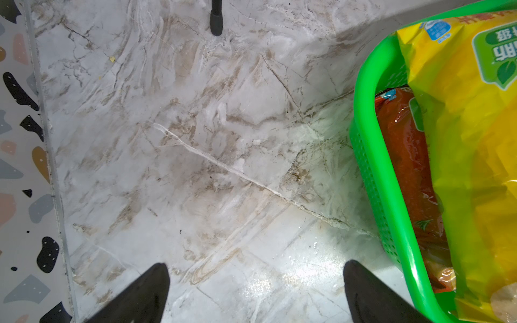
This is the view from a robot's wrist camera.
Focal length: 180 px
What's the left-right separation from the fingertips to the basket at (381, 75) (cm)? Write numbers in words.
right eleven centimetres
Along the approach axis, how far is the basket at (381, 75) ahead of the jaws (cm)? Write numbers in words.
eleven centimetres
